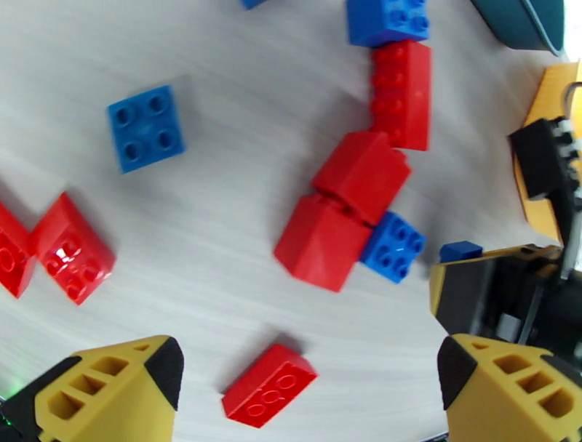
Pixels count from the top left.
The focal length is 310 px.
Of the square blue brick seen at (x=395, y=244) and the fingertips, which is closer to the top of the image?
the square blue brick seen at (x=395, y=244)

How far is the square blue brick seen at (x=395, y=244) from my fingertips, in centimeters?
9.2

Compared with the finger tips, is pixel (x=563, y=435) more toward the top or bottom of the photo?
bottom

